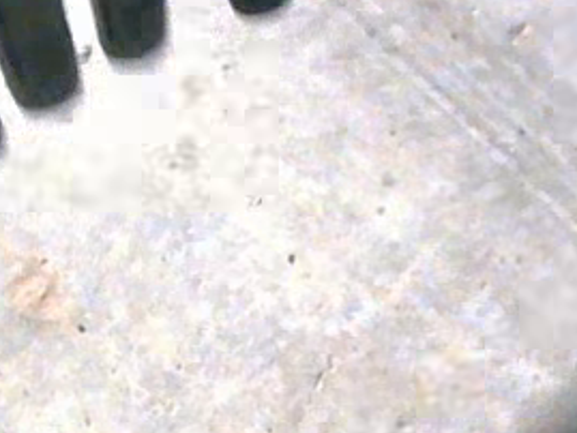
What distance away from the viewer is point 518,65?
19.34 inches

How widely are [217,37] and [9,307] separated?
194 millimetres

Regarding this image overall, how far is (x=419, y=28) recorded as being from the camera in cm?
49.8

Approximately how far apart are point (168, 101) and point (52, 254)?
10.9cm

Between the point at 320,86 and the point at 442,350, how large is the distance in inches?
6.47

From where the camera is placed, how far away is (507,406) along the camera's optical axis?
1.462 ft

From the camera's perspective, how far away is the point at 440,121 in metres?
0.485

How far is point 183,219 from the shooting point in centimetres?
47.6

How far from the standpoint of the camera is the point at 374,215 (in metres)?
0.473

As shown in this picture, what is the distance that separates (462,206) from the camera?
472 millimetres

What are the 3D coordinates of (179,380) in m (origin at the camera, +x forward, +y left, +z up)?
(0.454, 0.060, -0.090)

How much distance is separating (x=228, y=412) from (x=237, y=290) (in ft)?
0.221

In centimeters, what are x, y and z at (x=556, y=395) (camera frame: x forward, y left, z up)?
(44.6, -14.4, -9.7)

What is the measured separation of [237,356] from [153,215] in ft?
0.305

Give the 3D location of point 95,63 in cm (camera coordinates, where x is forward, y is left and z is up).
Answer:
(49.8, 11.1, 8.7)

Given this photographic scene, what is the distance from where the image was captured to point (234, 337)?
459 mm

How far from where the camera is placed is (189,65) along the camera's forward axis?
49.7 centimetres

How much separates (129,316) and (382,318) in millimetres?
140
